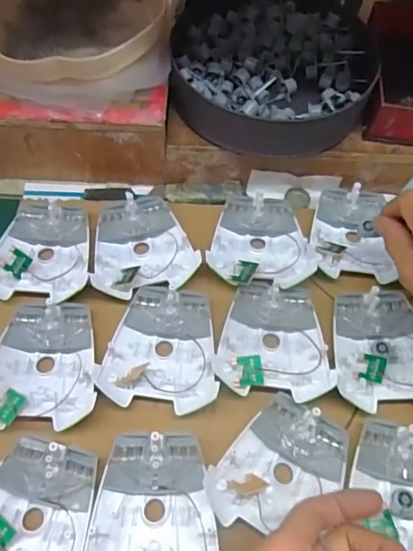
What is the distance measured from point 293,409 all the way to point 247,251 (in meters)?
0.161

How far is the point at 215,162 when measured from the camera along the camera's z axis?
0.498 metres

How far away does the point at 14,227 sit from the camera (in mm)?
468

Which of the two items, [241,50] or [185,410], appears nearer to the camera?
[185,410]

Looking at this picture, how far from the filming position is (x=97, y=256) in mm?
451

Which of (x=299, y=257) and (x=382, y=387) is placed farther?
(x=299, y=257)

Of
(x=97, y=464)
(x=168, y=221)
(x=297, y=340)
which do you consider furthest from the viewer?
(x=168, y=221)

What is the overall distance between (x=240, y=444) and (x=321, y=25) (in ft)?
1.453

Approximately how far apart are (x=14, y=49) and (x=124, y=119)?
13.0cm

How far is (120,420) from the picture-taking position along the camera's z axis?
38.7cm

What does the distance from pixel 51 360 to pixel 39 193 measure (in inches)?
8.04

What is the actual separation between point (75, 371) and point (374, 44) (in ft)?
1.440

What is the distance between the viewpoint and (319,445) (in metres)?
0.390

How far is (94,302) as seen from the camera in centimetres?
43.6

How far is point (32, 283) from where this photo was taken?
0.441 m

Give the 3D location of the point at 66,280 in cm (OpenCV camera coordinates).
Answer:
(-13.2, 0.5, 44.5)

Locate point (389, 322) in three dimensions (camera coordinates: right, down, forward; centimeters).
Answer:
(17.0, 4.3, 44.4)

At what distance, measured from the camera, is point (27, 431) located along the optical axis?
15.03 inches

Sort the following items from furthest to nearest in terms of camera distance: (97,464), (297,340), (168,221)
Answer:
(168,221) → (297,340) → (97,464)

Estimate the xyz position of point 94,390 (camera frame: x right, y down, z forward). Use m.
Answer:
(-0.091, 0.094, 0.388)

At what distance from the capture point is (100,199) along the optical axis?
50.8 cm

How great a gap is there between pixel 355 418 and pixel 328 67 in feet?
1.182
